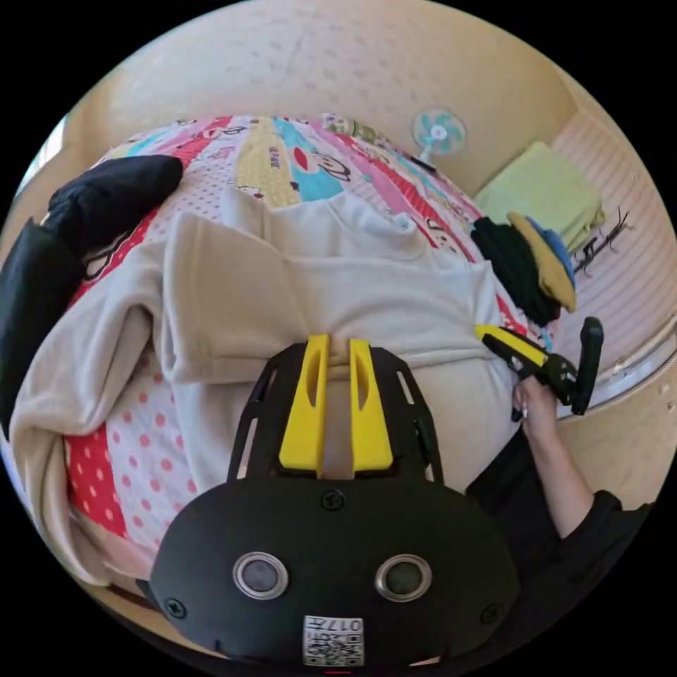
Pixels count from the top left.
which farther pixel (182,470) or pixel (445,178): Pixel (445,178).
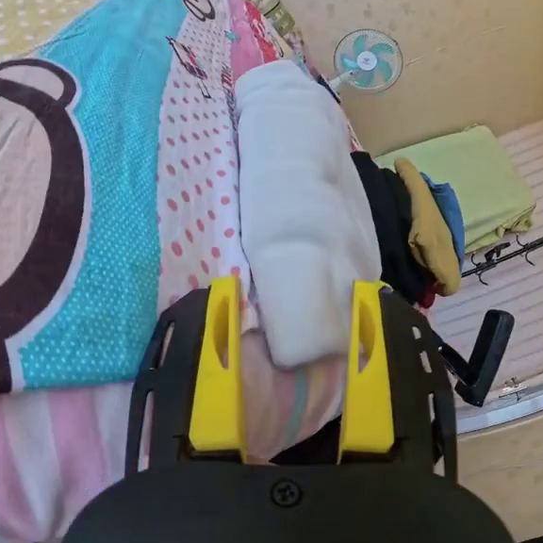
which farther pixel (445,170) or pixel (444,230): Pixel (445,170).
